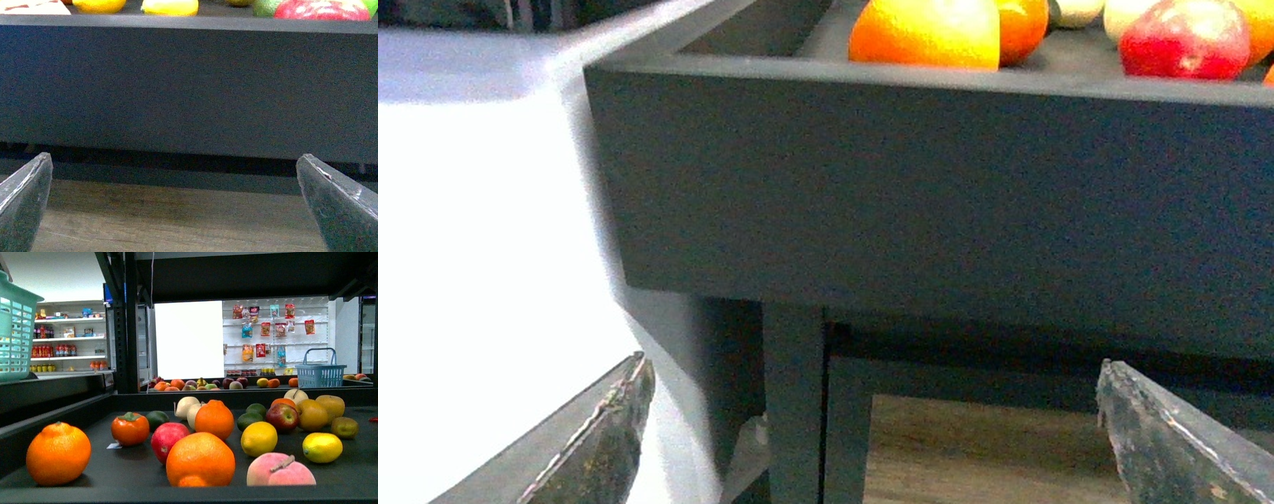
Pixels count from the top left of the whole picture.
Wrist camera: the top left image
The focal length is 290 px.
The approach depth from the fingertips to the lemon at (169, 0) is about 344 mm.
